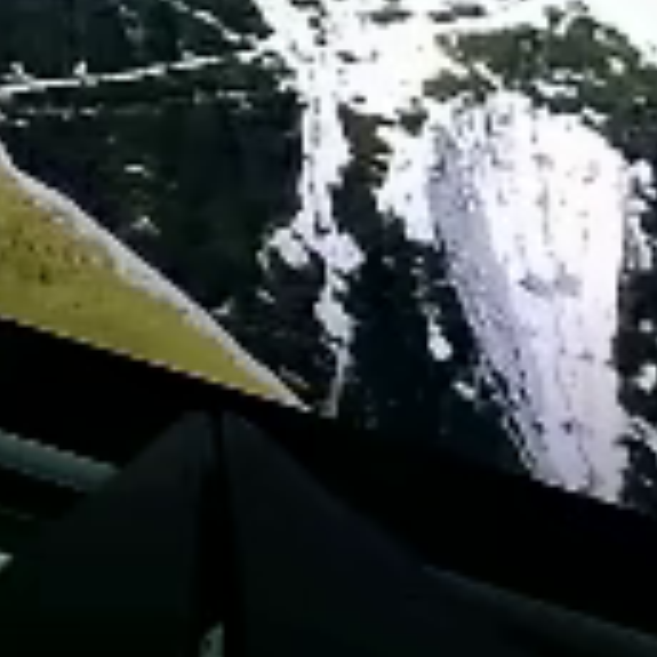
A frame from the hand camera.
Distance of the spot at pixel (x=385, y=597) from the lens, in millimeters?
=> Approx. 117 mm
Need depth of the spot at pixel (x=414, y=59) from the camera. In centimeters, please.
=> Approx. 35.7 cm
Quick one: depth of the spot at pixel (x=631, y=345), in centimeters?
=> Approx. 37.8 cm
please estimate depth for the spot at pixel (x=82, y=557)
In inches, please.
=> Approx. 4.8 in
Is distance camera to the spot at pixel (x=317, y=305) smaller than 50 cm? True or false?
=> True
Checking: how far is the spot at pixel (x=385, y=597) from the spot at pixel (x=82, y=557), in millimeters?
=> Approx. 28 mm
